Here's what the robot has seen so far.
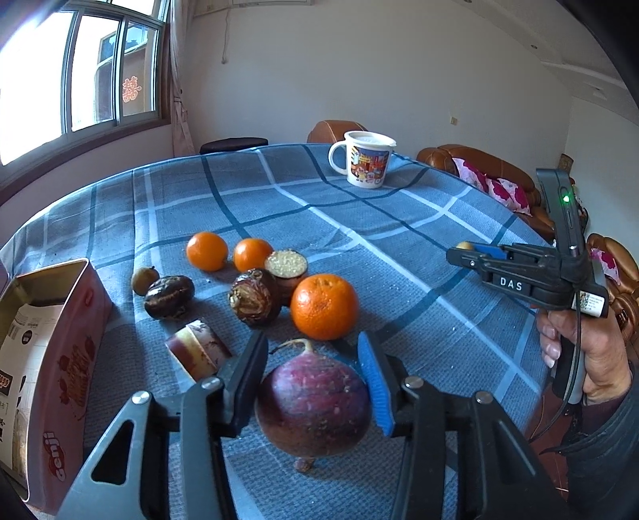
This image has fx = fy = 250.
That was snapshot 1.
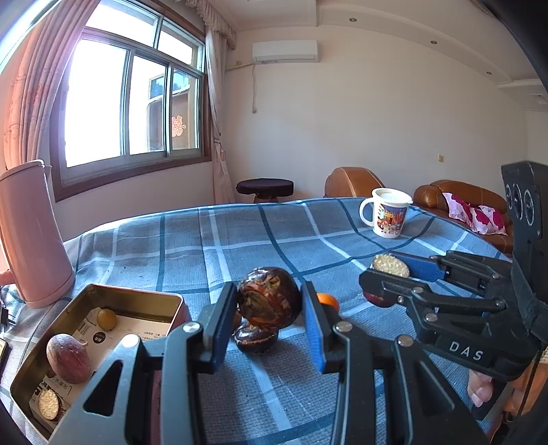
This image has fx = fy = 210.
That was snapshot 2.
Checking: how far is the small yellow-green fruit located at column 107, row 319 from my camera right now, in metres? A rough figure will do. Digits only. 0.17
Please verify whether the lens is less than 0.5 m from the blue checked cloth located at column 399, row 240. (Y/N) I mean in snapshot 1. Y
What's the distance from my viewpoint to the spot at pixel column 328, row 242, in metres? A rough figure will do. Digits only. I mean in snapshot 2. 0.41
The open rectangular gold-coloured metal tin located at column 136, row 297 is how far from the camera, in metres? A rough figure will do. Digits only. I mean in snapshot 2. 0.19
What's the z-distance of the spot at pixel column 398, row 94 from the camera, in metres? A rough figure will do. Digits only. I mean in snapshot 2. 1.77
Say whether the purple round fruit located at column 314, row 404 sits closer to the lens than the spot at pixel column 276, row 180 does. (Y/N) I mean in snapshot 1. Y
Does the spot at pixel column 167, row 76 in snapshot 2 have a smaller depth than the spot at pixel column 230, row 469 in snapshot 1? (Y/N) N
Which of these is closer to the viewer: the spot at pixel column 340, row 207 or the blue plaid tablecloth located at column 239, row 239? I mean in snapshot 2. blue plaid tablecloth located at column 239, row 239
